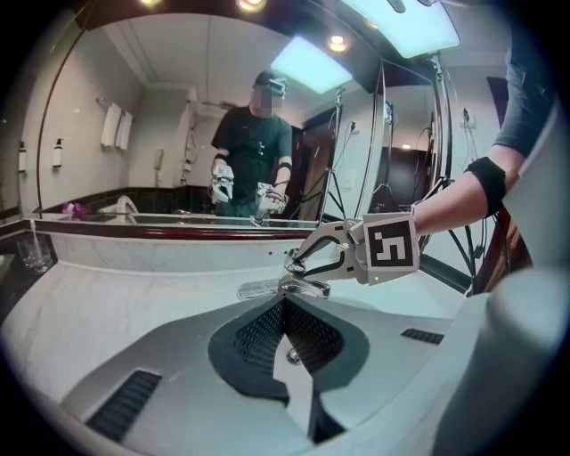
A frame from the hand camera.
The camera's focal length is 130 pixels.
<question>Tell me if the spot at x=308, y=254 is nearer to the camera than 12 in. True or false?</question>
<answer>True.</answer>
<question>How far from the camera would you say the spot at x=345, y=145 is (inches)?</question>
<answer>It's 38.1 in away.</answer>
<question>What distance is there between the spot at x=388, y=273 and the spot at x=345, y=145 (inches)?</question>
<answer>The distance is about 46.5 in.</answer>
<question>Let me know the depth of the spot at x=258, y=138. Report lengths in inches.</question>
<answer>30.5 in.</answer>
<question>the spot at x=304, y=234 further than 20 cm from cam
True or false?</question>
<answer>True.</answer>
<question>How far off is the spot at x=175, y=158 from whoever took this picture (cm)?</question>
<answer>Close to 120.1 cm.</answer>
